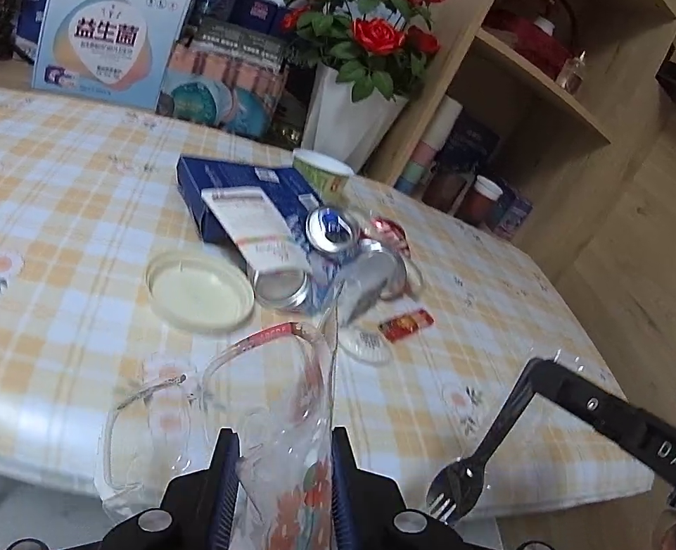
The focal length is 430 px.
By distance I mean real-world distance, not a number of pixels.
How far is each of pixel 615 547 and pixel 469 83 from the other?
1.131 meters

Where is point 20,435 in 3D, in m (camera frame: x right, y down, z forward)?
(-0.186, 0.091, 0.192)

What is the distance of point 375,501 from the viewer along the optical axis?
0.084 metres

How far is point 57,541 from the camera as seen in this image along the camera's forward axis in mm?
475

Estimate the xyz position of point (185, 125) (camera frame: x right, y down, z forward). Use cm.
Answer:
(-23.9, -25.0, 64.6)

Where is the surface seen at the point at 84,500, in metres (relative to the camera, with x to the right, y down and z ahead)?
(-0.415, 0.367, 0.554)

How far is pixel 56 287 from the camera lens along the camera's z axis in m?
0.281

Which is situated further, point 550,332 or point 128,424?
point 550,332

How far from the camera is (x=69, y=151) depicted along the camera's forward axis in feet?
1.451

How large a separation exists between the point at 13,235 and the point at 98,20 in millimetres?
539

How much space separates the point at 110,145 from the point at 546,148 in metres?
0.972

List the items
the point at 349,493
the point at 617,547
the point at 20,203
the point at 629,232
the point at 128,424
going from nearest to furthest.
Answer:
the point at 349,493 → the point at 128,424 → the point at 20,203 → the point at 617,547 → the point at 629,232

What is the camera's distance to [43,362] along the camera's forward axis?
0.229 m

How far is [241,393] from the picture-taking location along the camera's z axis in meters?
0.148

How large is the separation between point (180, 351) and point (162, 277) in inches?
3.21

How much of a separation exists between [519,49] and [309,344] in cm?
98.9

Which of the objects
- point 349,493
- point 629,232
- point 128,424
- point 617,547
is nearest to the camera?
point 349,493

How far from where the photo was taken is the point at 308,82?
891 millimetres

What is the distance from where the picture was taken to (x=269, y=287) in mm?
369

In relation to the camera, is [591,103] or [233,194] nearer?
[233,194]

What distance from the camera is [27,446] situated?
0.192 metres

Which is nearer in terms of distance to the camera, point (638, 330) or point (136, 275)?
point (136, 275)

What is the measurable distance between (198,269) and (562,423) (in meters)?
0.451
